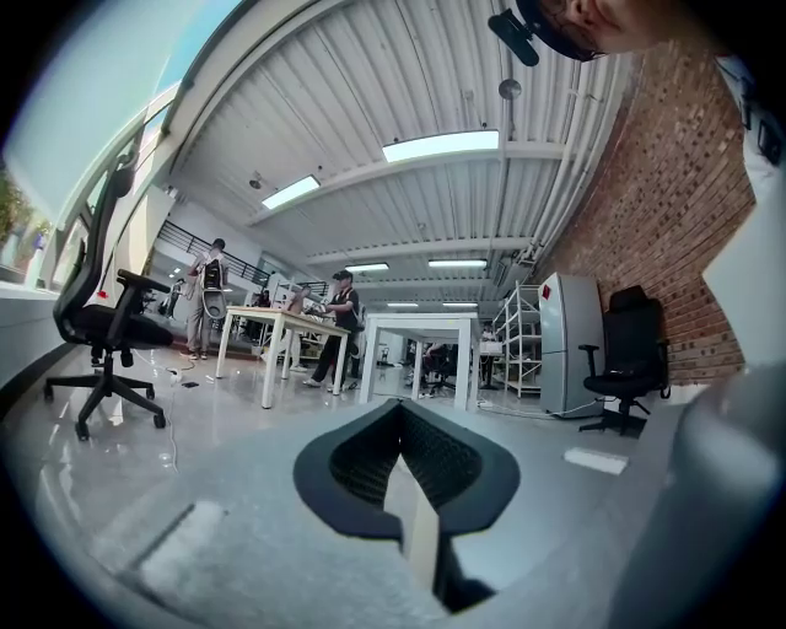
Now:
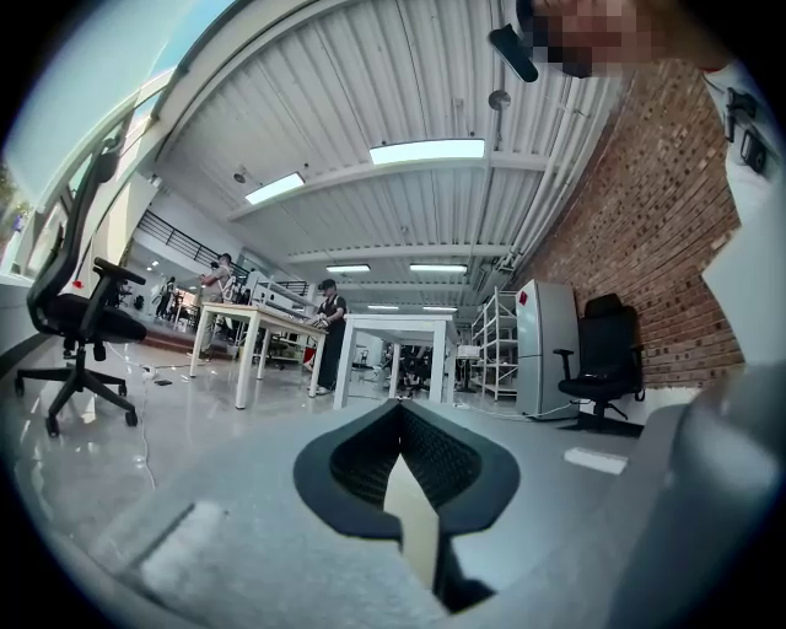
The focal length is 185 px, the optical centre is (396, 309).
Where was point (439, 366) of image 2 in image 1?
[465, 364]
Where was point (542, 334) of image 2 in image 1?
[566, 329]
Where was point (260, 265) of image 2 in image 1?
[281, 268]
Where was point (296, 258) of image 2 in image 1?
[315, 259]
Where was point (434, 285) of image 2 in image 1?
[453, 281]
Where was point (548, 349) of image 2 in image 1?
[572, 344]
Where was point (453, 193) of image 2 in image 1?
[469, 186]
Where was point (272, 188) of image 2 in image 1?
[287, 192]
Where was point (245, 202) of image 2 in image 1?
[262, 207]
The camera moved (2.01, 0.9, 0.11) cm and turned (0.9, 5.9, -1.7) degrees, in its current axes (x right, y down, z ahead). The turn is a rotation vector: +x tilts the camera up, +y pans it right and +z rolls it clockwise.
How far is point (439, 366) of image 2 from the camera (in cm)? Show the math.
Same point in image 1: (465, 364)
Lens distortion: small
Without the rotation = (465, 364) rotated by (-0.9, -5.9, 1.7) degrees = (443, 367)
Disparity in x = 443 - 439 = 4 px, too small to triangulate
Depth by eye ~ 75.2 cm
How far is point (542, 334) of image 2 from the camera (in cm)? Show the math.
Same point in image 1: (566, 329)
Lens distortion: too large to triangulate
Depth by eye ~ 158.7 cm
